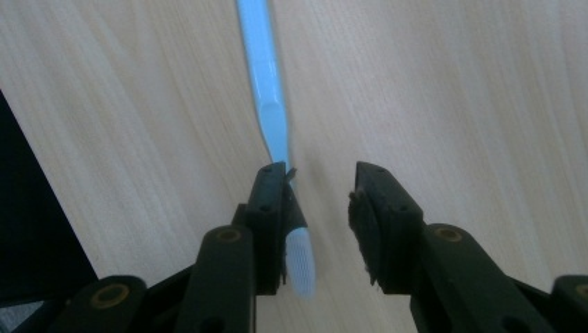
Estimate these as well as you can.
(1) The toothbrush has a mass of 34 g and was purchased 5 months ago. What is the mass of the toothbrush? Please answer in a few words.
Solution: 34 g
(2) Tell me the distance between the camera and the blue toothbrush seen at [273, 118]. Use cm.
Solution: ~13.8 cm
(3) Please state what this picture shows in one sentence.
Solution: The picture shows a blue toothbrush lying on a pale surface near the black fingers of a gripper.
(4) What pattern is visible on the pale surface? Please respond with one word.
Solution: Woodgrain
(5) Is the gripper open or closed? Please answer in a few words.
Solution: It is open.
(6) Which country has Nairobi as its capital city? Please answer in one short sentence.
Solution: Nairobi is the capital city of Kenya.
